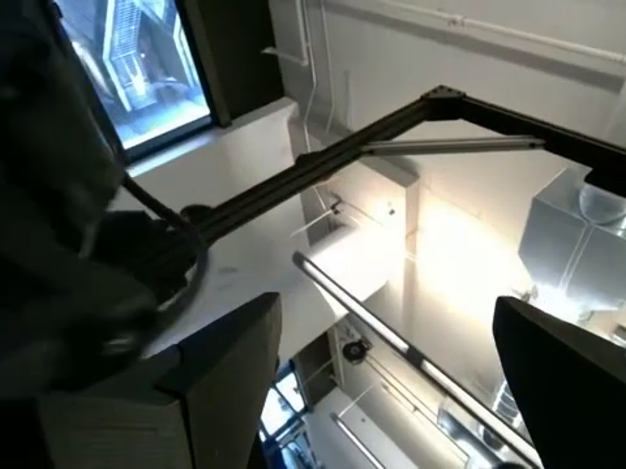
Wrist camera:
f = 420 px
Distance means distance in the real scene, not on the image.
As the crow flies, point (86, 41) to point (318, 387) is 190.3 inches.
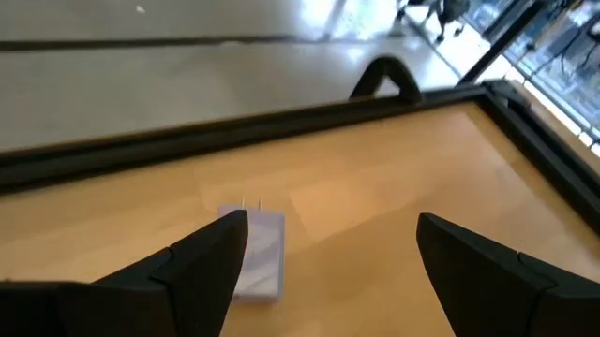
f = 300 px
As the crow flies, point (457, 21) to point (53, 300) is 130.0 inches.
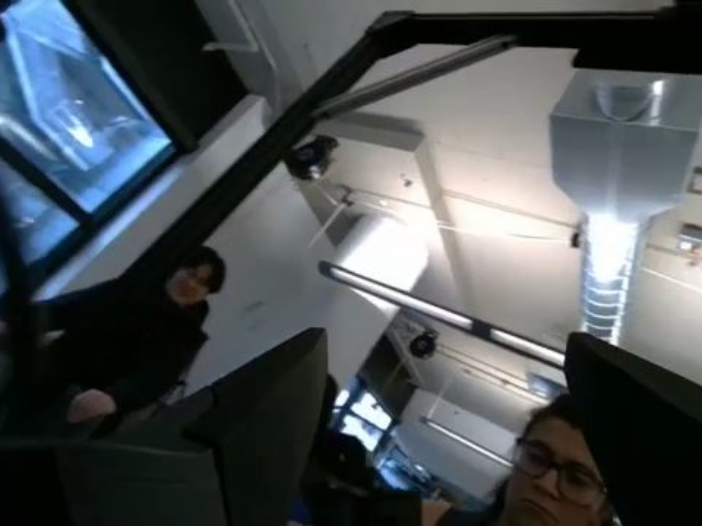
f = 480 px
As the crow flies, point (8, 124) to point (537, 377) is 178.4 inches.
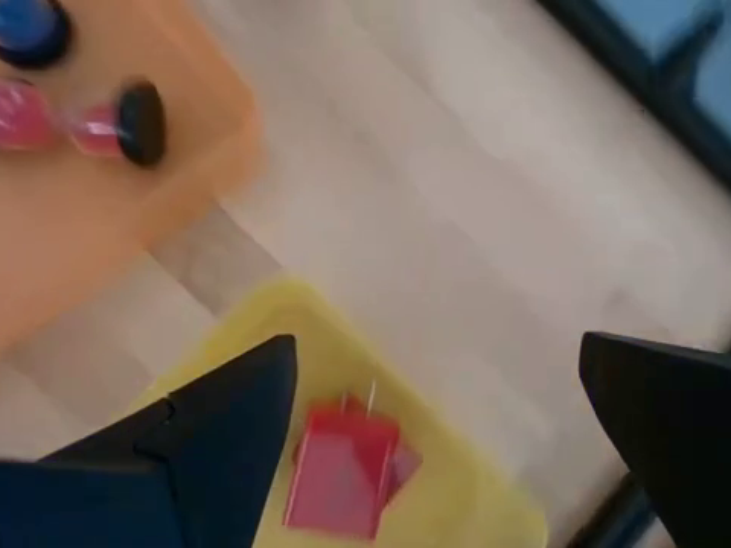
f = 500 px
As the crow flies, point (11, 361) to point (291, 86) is 8.8 inches.
